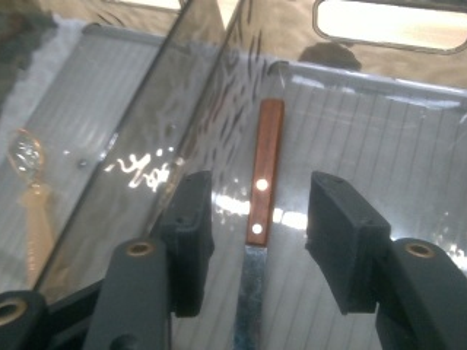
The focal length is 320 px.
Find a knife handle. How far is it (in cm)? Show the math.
Position in the image: (272, 105)
Endpoints: (256, 245), (273, 100)
Size in the image = √((273 − 256)² + (245 − 100)²) = 146 px
Actual size ≈ 9.7 cm
Distance from the camera = focal length × actual size ÷ size in the image = 320 × 9.7 ÷ 146 = 21.3 cm
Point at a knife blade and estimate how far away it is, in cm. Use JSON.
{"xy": [248, 323], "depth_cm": 18.1}
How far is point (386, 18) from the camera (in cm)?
17.8
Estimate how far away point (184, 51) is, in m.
0.188
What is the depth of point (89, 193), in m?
0.147
